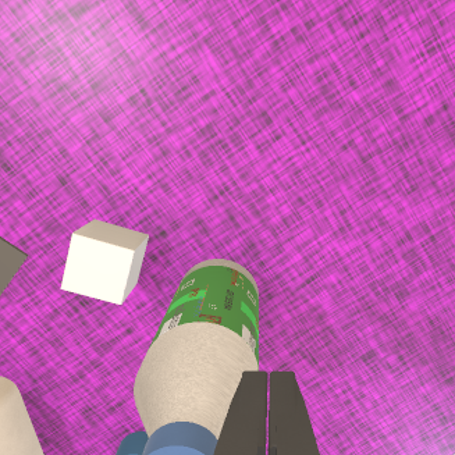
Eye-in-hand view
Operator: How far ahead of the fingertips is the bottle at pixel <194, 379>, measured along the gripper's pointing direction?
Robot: Around 2.2 centimetres forward.
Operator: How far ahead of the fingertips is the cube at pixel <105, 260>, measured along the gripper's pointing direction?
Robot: Around 11.7 centimetres forward.
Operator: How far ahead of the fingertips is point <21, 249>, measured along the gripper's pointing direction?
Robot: Around 15.3 centimetres forward.
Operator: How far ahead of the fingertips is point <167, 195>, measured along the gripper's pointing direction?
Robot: Around 15.6 centimetres forward.
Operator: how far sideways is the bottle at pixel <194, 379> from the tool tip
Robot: Roughly 3.2 centimetres left.
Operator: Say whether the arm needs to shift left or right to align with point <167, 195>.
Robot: Left for point <167, 195>.
